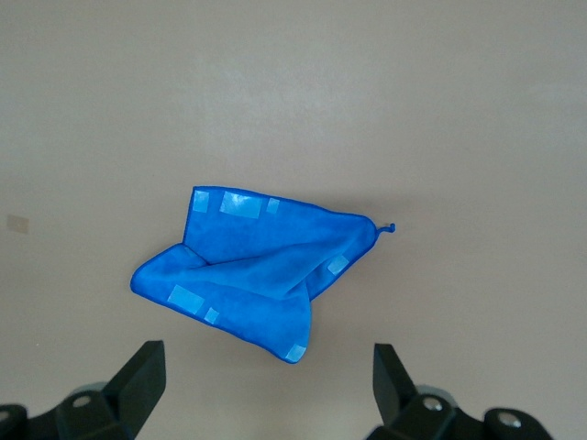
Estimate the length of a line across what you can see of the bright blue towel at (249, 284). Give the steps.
Physical span ~ 22.4 cm
Edge pixels: (228, 331), (288, 199)
Apparent span = sqrt((288 - 228)**2 + (331 - 199)**2) = 145 px
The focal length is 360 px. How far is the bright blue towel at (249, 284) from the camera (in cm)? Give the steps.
Distance = focal length * physical span / apparent span = 360 * 22.4 / 145 = 55.6 cm
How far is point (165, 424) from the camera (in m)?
0.58
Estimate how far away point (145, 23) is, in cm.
46.0
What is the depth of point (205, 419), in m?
0.58
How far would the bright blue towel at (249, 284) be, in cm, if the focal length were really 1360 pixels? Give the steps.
Distance = focal length * physical span / apparent span = 1360 * 22.4 / 145 = 210.1 cm
